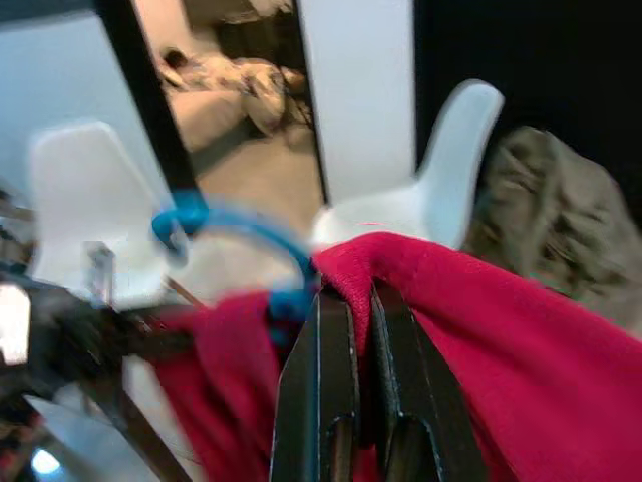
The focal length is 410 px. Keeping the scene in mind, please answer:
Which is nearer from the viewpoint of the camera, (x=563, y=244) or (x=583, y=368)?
(x=583, y=368)

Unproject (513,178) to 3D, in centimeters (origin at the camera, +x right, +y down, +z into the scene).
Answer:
(49.5, -14.1, 103.4)

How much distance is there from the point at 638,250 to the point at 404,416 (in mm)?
1133

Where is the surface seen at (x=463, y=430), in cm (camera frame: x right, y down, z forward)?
(2.2, 3.0, 6.1)

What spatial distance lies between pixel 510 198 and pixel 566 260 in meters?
0.20

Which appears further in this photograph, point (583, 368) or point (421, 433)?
point (583, 368)

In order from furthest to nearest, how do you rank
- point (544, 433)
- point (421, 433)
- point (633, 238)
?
1. point (633, 238)
2. point (544, 433)
3. point (421, 433)

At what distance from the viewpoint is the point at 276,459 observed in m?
0.06

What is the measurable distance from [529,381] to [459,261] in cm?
3.3

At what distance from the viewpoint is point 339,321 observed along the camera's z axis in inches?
3.07

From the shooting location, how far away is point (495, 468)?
0.09 m

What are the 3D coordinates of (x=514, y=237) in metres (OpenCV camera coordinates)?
(0.470, 0.010, 0.975)

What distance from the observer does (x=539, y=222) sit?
3.088 ft

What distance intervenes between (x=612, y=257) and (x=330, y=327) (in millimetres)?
1045

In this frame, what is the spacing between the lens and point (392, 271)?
0.10m

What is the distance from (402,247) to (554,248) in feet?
3.35

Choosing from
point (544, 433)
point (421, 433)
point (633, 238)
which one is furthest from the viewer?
point (633, 238)

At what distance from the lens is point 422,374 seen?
7.0cm

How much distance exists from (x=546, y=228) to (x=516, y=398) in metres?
0.97

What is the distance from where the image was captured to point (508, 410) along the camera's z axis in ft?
0.31

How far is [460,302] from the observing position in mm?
102

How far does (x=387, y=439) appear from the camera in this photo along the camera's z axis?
6.7cm

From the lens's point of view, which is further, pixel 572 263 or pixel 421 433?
pixel 572 263
